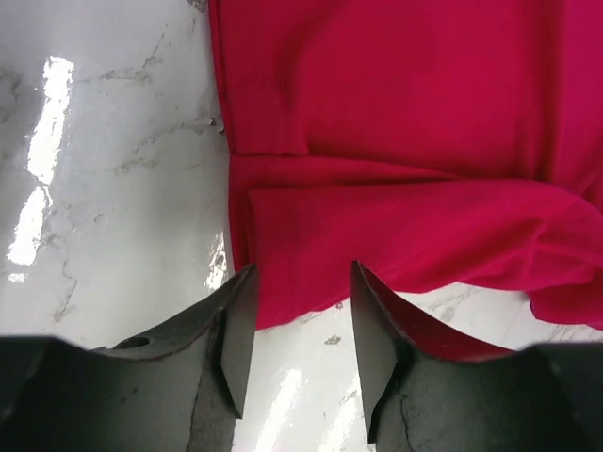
Input: please estimate depth for point (481, 71)
Report lengths in millimetres.
Output: 194 millimeters.
Input: From the viewpoint of this shot, is point (427, 155) under 140 millimeters away?
Output: No.
Input: From the camera's point of view, how much farther is point (585, 68) than point (114, 142) in millimetres?
Output: 78 millimeters.
